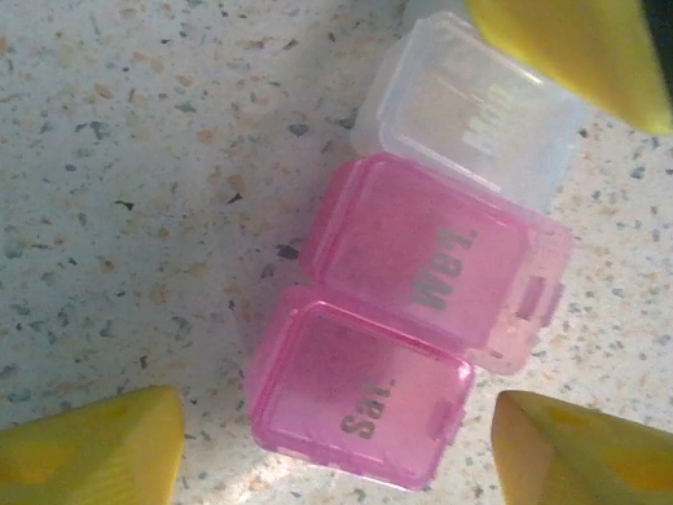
The spot at pixel x=56, y=203 sits 10 centimetres from the camera.
The spot at pixel x=373, y=302 lies at roughly 9 centimetres from the camera.
The range from the camera to the spot at pixel x=205, y=422 is 11 centimetres.
For the spot at pixel x=555, y=66 versus the spot at pixel x=611, y=316, the deeper object is the spot at pixel x=611, y=316.
